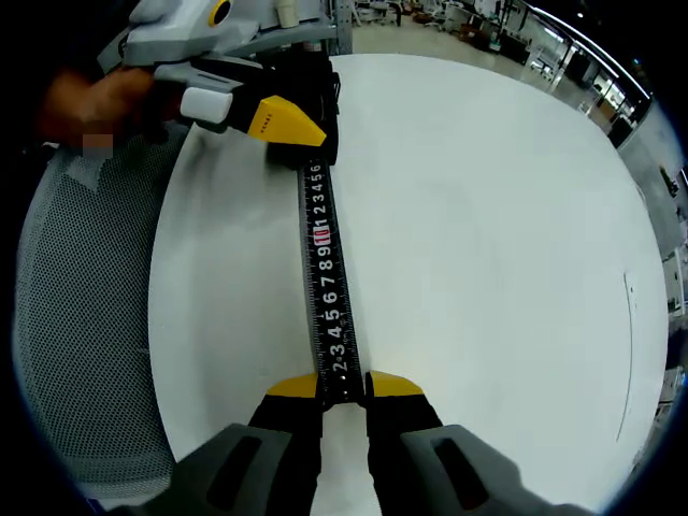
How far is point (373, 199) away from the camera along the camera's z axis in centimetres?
16.5

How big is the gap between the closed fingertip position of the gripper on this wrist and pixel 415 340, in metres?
0.043

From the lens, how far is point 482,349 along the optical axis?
5.11 inches

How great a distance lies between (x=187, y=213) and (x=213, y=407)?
0.553 ft

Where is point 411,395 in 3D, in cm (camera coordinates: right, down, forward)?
(2.7, 5.4, 8.1)

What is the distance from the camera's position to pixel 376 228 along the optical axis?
15.8 cm

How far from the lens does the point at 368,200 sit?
0.165 m

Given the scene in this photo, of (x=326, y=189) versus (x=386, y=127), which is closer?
(x=326, y=189)

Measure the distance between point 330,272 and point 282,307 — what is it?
0.044m

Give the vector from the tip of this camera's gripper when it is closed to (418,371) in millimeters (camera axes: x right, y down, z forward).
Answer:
(41, 5, 3)

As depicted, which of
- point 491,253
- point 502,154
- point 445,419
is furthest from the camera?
point 502,154

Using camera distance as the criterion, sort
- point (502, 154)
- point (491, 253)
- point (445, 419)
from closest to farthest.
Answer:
point (445, 419), point (491, 253), point (502, 154)

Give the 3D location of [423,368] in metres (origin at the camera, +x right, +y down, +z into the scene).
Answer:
(0.048, 0.065, 0.129)

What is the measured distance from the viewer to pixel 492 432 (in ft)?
0.357

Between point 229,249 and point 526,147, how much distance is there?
0.343 m

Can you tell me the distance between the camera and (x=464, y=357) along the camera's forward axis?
0.424ft

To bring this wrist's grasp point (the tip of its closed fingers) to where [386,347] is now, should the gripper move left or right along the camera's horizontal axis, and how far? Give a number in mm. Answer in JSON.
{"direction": "right", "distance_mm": 20}

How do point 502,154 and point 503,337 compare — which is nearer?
point 503,337

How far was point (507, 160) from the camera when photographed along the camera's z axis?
180mm

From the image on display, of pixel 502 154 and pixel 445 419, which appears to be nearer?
pixel 445 419

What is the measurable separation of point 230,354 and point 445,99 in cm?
35.0

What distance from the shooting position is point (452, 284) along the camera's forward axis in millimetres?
144

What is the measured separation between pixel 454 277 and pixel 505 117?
0.267 metres

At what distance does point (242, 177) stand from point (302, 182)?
0.237 ft

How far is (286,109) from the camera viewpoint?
0.109 meters

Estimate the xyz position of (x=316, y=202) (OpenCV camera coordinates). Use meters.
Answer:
(-0.020, -0.041, 0.141)

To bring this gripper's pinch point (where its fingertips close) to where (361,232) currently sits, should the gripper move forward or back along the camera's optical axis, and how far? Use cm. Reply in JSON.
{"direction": "forward", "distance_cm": 3.2}
